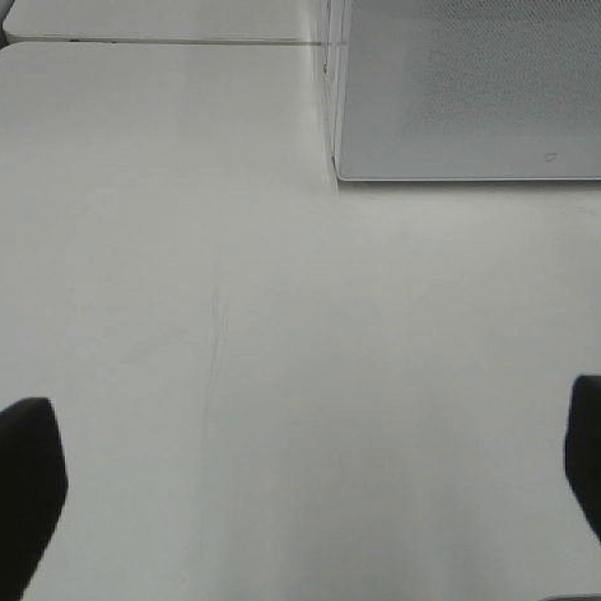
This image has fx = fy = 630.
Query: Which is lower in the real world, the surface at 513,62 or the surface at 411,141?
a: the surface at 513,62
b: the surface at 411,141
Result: b
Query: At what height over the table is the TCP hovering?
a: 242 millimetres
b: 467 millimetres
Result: a
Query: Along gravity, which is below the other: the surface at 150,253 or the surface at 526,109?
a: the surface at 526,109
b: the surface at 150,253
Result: b
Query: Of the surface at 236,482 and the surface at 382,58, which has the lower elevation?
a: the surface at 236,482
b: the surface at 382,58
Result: a
